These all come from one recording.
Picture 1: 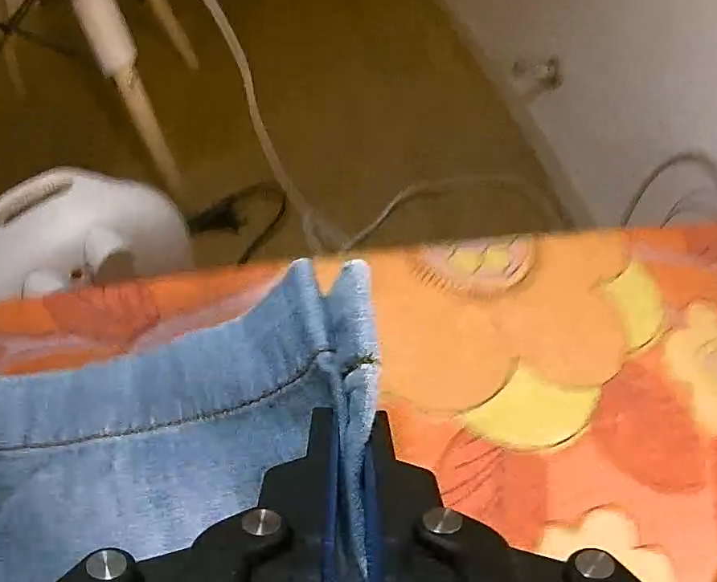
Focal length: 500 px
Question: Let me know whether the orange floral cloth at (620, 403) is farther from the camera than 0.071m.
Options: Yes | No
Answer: Yes

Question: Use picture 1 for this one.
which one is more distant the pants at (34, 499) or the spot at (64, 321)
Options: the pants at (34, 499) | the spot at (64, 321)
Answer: the spot at (64, 321)

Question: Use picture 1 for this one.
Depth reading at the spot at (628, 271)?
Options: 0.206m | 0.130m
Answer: 0.206m

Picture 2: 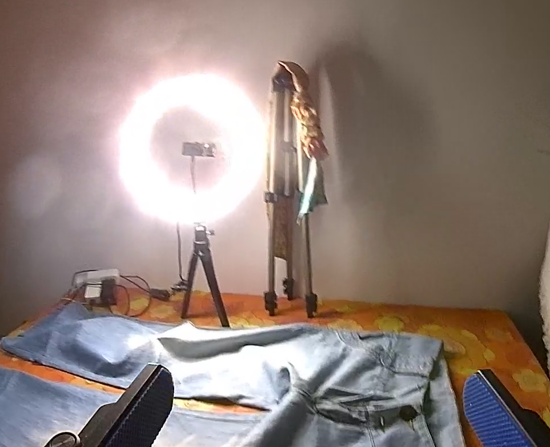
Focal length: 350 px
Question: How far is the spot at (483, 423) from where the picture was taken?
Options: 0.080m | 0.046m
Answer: 0.080m

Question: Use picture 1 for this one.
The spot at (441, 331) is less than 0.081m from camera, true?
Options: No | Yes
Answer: No

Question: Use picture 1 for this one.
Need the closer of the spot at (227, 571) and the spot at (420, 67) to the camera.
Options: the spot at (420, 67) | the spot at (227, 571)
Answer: the spot at (227, 571)

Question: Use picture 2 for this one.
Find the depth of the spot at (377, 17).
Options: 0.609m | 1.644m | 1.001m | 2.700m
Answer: 0.609m

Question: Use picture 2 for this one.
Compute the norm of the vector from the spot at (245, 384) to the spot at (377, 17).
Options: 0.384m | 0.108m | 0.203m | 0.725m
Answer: 0.725m

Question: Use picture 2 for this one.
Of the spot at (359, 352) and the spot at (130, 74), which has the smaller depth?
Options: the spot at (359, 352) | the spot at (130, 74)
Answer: the spot at (359, 352)

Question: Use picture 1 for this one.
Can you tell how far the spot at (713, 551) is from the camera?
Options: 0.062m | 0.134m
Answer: 0.134m

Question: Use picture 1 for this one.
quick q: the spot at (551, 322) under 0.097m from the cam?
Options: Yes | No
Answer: No

